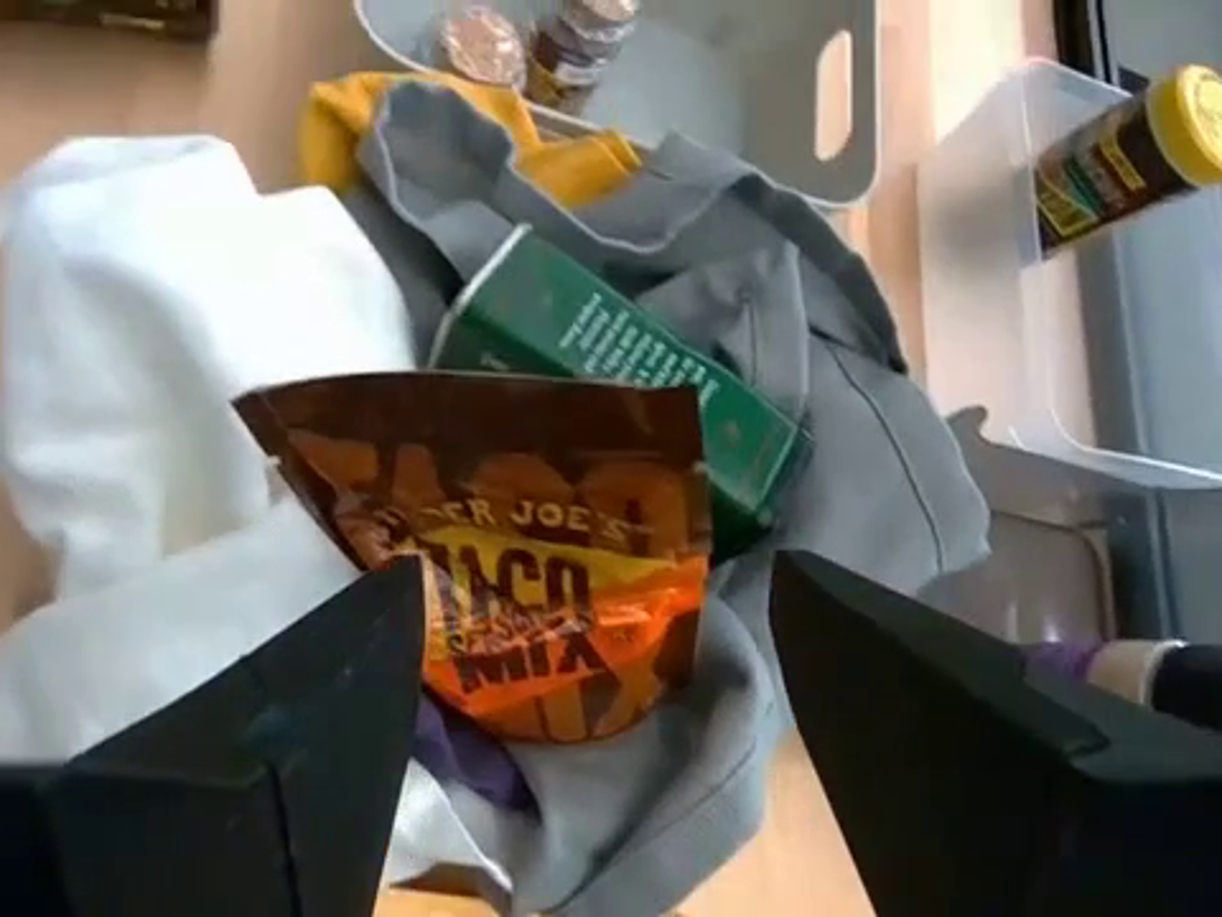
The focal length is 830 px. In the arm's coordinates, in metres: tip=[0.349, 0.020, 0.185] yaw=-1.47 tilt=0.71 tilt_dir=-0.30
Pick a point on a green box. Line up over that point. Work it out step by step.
Green box: pixel (627, 357)
Going straight down, the gripper lands at: (466, 632)
Offset right in the image ~ 0.031 m
Offset up in the image ~ 0.058 m
Image right, in the arm's axes = (cos(yaw), sin(yaw)) = (cos(-1.47), sin(-1.47)) = (0.101, -0.995)
Image up, in the arm's axes = (-sin(yaw), cos(yaw)) = (0.995, 0.101)
Move = offset right * image right + offset up * image up = 0.031 * (0.101, -0.995) + 0.058 * (0.995, 0.101) = (0.061, -0.025) m
New position = tip + move = (0.349, 0.020) + (0.061, -0.025) = (0.410, -0.005) m
Distance to move = sqrt(0.061**2 + (-0.025)**2) = 0.066 m
Lined up before moving (within 0.02 m)? 0.066 >= 0.02, so no
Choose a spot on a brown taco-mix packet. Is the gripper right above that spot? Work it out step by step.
Brown taco-mix packet: pixel (525, 551)
Going straight down, the gripper lands at: (466, 632)
Offset right in the image ~ 0.004 m
Offset up in the image ~ 0.013 m
Image right, in the arm's axes = (cos(yaw), sin(yaw)) = (cos(-1.47), sin(-1.47)) = (0.101, -0.995)
Image up, in the arm's axes = (-sin(yaw), cos(yaw)) = (0.995, 0.101)
Move = offset right * image right + offset up * image up = 0.004 * (0.101, -0.995) + 0.013 * (0.995, 0.101) = (0.013, -0.003) m
New position = tip + move = (0.349, 0.020) + (0.013, -0.003) = (0.362, 0.017) m
Distance to move = sqrt(0.013**2 + (-0.003)**2) = 0.013 m
Lined up (within 0.02 m)? 0.013 < 0.02, so yes
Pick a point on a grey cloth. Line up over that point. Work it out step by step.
Grey cloth: pixel (879, 469)
Going straight down, the gripper lands at: (466, 632)
Offset right in the image ~ 0.105 m
Offset up in the image ~ 0.043 m
Image right, in the arm's axes = (cos(yaw), sin(yaw)) = (cos(-1.47), sin(-1.47)) = (0.101, -0.995)
Image up, in the arm's axes = (-sin(yaw), cos(yaw)) = (0.995, 0.101)
Move = offset right * image right + offset up * image up = 0.105 * (0.101, -0.995) + 0.043 * (0.995, 0.101) = (0.053, -0.100) m
New position = tip + move = (0.349, 0.020) + (0.053, -0.100) = (0.402, -0.080) m
Distance to move = sqrt(0.053**2 + (-0.100)**2) = 0.113 m
Lined up before moving (within 0.02 m)? 0.113 >= 0.02, so no
